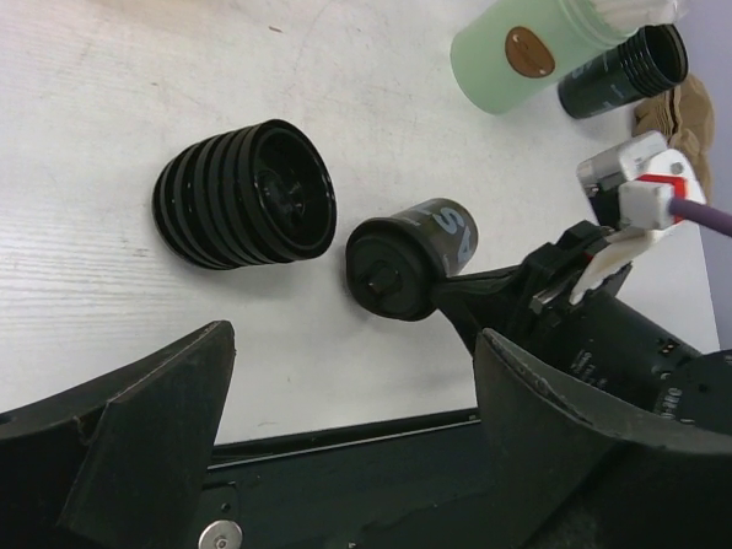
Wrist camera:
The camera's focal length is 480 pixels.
(1) What is the distance between the camera and point (130, 442)? (in m) Round it.
Solution: About 0.09 m.
(2) Is point (165, 380) less than 0.08 m from the camera?
Solution: No.
(3) How far is point (213, 419) away from point (471, 370)? (in m) Round it.
Solution: About 0.38 m.
(4) Which sits closer to the camera, point (453, 140) or point (186, 275), in this frame?
Solution: Point (186, 275).
(5) Estimate the camera's range to point (213, 419). (in m) Round it.
Solution: About 0.13 m.
(6) From the camera's viewpoint, is point (471, 370) closer in than point (123, 276)?
Solution: No.
(7) How far is point (123, 276) located from point (453, 140)? (in m) Round it.
Solution: About 0.35 m.
(8) Measure point (186, 275) to point (130, 442), straight line. (in m) Round it.
Solution: About 0.28 m.
